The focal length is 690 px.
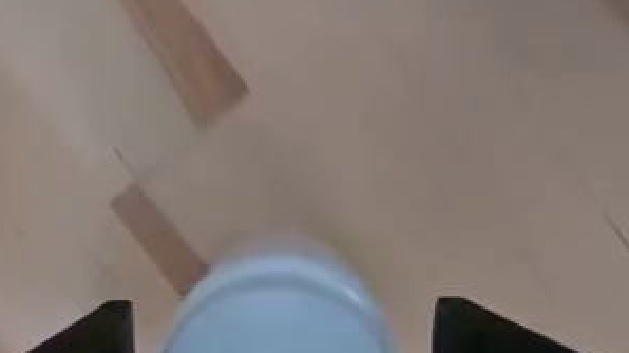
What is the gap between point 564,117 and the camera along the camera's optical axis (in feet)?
0.537

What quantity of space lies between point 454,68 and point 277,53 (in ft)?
0.133

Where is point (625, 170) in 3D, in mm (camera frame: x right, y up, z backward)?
(70, 1, -164)

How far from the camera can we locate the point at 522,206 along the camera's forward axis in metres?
0.164

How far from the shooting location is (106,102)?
0.161 metres

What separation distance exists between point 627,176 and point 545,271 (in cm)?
2.8

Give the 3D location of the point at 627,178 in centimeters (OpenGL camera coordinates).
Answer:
(7.0, -0.1, -16.4)

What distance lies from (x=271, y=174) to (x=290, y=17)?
0.037 meters

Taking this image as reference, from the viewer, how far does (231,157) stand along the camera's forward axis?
162 mm

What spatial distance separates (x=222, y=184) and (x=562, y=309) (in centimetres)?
8.4

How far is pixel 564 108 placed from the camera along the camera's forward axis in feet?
0.537

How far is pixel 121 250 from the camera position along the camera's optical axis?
16.2 cm

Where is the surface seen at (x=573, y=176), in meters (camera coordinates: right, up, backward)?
(0.058, 0.000, -0.164)

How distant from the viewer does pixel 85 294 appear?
16.2cm

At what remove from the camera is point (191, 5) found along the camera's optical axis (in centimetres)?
16.1

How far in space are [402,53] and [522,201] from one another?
44 millimetres

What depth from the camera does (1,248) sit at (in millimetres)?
161

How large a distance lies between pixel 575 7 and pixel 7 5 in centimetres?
13.2
